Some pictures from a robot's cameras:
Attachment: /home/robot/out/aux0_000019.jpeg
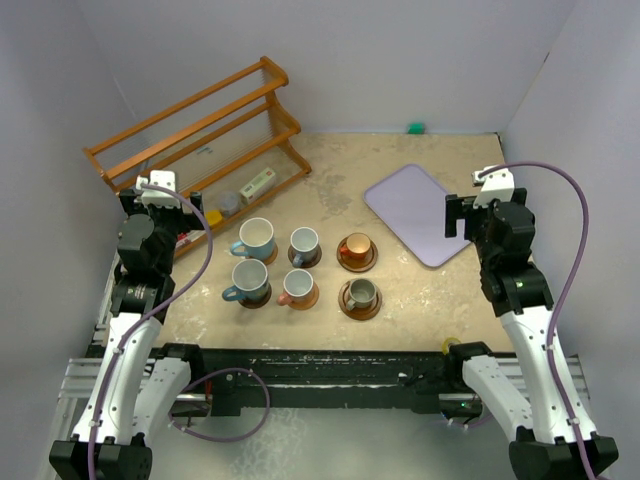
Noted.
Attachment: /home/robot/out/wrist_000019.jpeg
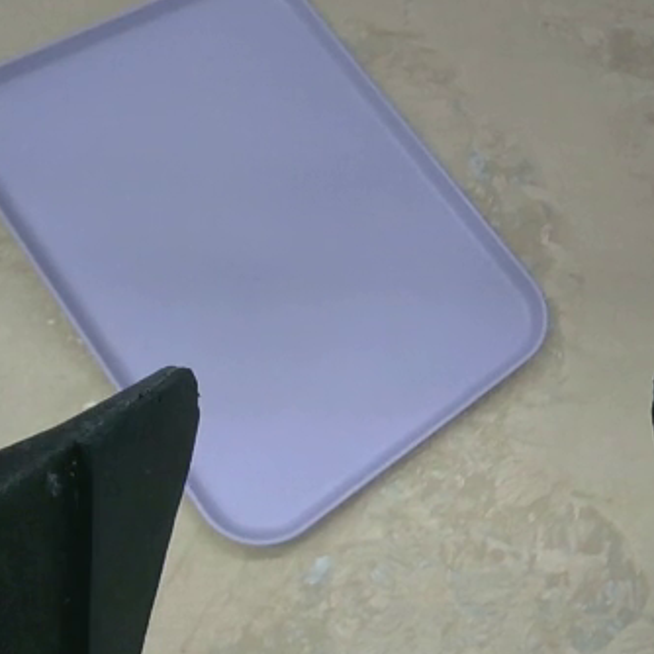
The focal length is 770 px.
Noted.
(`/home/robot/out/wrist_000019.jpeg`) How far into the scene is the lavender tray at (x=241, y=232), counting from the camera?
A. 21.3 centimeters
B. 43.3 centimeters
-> B. 43.3 centimeters
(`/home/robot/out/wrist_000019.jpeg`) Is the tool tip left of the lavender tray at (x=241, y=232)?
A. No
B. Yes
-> A. No
